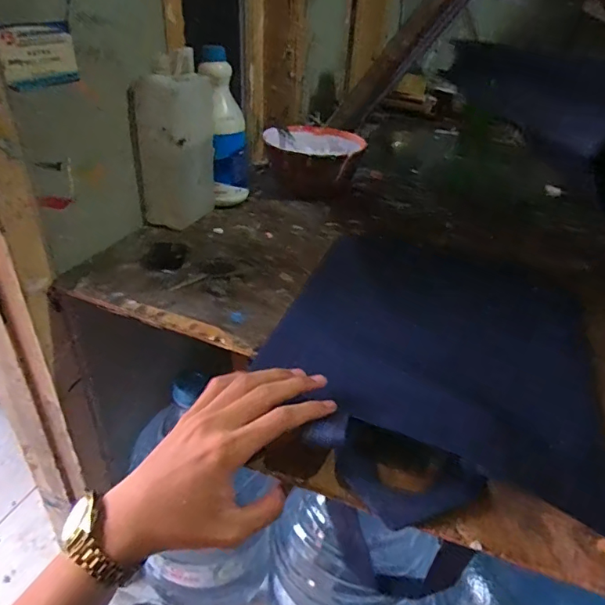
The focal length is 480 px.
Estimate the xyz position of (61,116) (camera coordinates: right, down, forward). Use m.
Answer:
(-0.254, -0.196, 0.500)

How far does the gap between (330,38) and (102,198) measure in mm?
917

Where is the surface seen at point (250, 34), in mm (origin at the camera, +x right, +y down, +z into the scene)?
(-110, -560, 997)

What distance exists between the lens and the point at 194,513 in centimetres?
31.5

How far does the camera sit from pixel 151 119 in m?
0.60

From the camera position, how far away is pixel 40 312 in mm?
551

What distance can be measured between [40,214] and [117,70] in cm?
19.9

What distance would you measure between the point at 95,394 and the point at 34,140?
0.35 meters

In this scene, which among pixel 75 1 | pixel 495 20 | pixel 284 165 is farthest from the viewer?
pixel 495 20

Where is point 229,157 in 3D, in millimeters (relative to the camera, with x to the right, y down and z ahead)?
(-109, -216, 710)

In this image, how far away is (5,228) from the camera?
0.48m

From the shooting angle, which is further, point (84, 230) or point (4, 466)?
point (4, 466)

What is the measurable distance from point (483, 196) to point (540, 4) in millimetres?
729

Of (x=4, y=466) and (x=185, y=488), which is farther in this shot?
(x=4, y=466)

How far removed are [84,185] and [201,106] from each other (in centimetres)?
19.1

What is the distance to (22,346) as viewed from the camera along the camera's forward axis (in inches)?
22.14

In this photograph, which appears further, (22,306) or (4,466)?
(4,466)

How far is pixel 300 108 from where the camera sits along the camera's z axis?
3.765ft

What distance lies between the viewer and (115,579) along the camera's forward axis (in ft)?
1.03

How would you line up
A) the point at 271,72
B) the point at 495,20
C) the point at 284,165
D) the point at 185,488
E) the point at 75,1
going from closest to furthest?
the point at 185,488 → the point at 75,1 → the point at 284,165 → the point at 271,72 → the point at 495,20

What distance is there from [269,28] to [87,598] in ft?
3.47

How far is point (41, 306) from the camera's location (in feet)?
1.80

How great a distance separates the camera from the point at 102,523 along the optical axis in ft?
1.05
